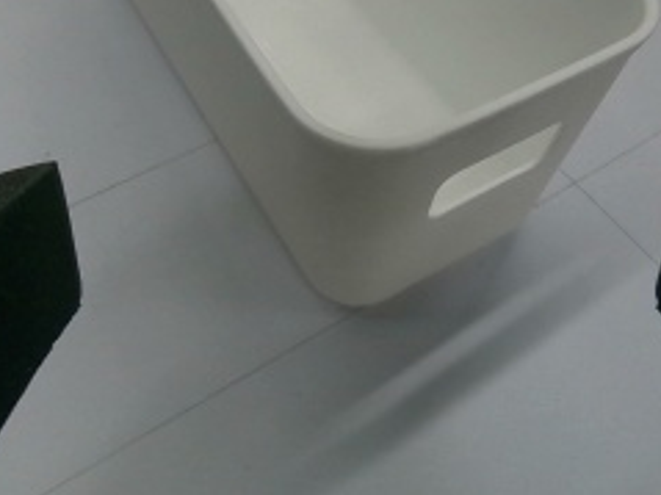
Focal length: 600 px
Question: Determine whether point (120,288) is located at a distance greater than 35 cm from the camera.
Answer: no

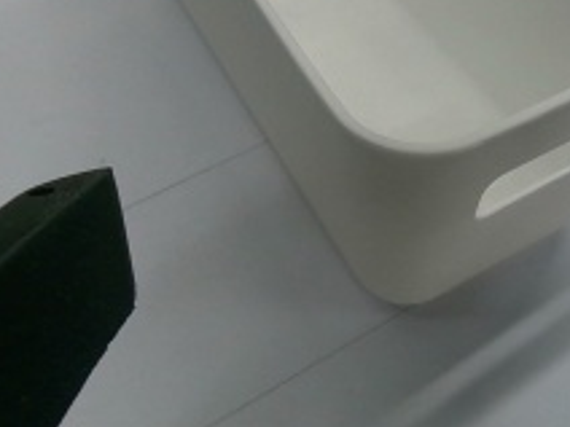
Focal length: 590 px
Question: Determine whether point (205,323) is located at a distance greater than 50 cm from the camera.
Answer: no

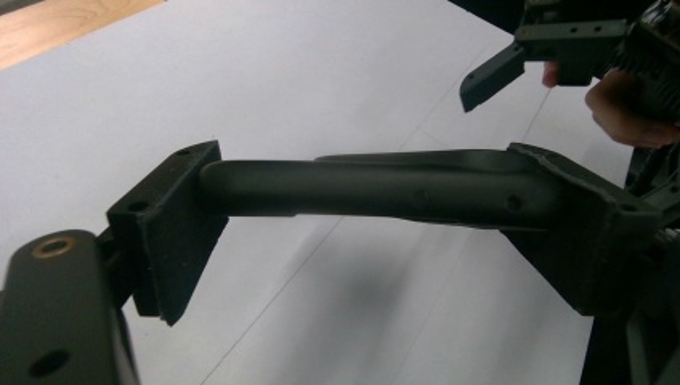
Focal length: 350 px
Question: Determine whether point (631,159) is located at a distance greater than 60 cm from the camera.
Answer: no

